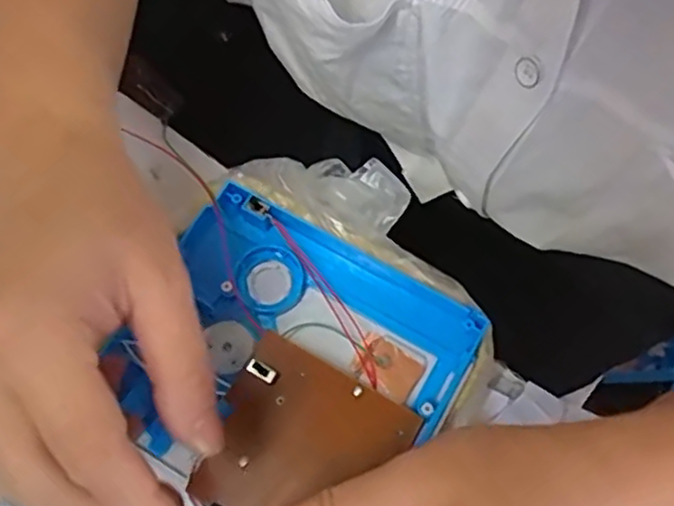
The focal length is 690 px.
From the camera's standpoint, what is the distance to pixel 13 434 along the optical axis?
0.194 metres

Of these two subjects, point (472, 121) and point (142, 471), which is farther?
point (472, 121)

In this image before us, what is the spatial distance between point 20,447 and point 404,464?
0.383ft

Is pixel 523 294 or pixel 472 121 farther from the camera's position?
pixel 523 294

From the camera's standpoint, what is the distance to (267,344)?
0.942 ft

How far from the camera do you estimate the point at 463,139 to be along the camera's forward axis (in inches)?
11.66

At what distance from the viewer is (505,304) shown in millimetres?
429

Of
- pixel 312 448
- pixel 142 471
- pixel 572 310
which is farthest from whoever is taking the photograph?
pixel 572 310

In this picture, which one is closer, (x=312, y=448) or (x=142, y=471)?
(x=142, y=471)

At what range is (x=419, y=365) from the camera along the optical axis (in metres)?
0.297

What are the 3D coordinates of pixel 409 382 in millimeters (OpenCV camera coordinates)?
(31, 56, 296)

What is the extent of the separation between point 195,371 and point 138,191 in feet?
0.203

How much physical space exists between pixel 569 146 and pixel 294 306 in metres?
0.131

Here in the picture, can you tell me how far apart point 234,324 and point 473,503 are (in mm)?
134

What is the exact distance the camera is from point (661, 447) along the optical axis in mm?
219

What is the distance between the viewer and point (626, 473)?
0.704 ft

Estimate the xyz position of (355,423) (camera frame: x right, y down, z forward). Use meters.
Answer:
(0.007, 0.069, 0.278)

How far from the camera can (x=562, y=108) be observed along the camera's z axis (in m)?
0.261

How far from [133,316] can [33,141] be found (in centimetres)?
6.9

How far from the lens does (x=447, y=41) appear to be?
0.891ft

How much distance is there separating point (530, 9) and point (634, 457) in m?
0.152

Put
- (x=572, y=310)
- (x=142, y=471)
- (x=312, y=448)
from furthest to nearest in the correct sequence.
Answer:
(x=572, y=310)
(x=312, y=448)
(x=142, y=471)

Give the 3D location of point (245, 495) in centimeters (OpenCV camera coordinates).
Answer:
(-3.6, 9.5, 26.7)
